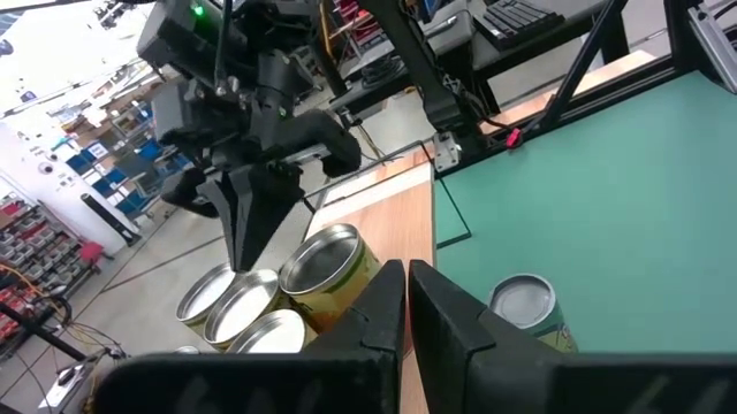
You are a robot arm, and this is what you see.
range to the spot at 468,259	22 inches
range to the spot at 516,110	32 inches
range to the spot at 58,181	193 inches
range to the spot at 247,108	11 inches
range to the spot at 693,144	19 inches
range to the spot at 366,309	3 inches
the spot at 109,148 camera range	200 inches
